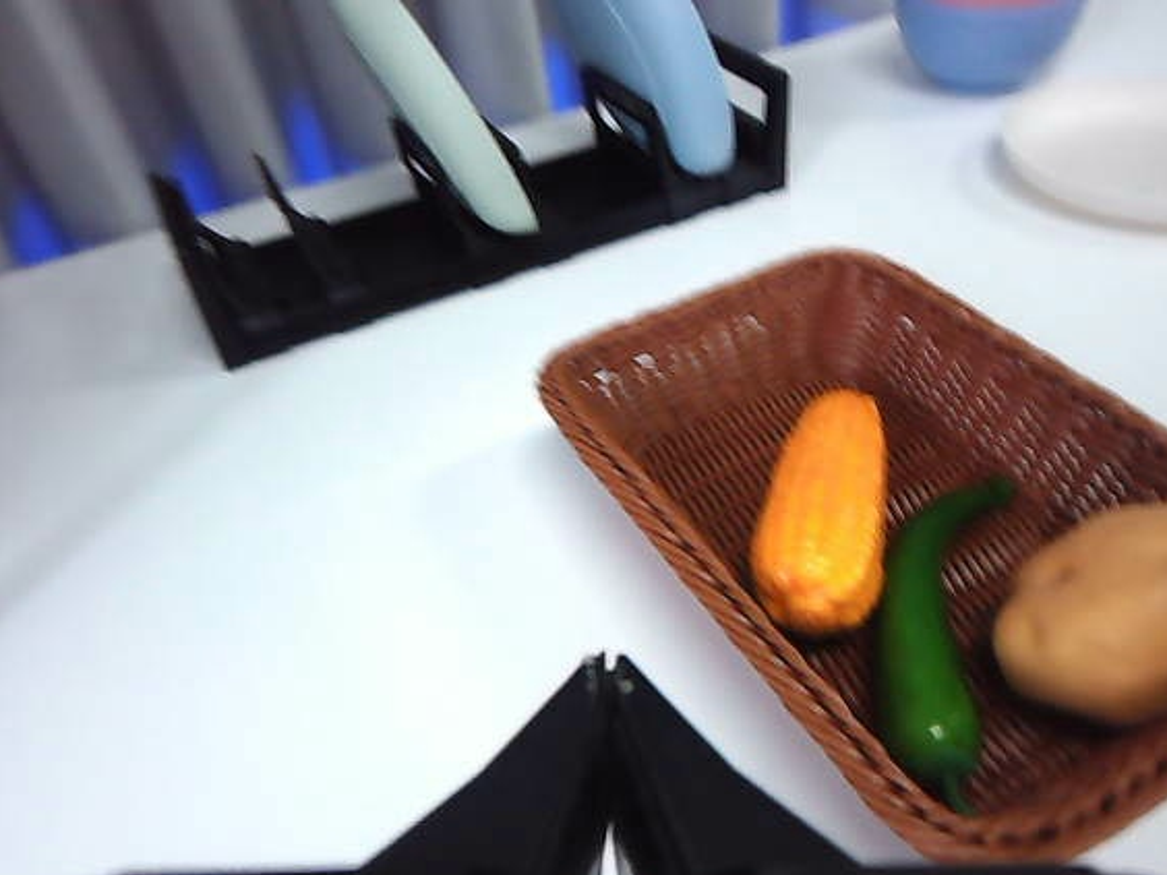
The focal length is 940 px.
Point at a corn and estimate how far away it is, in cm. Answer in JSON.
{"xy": [820, 542], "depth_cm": 33.7}
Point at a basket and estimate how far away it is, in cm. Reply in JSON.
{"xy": [681, 402], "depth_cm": 47.6}
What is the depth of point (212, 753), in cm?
37.6
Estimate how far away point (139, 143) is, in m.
0.695
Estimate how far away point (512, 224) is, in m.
0.598
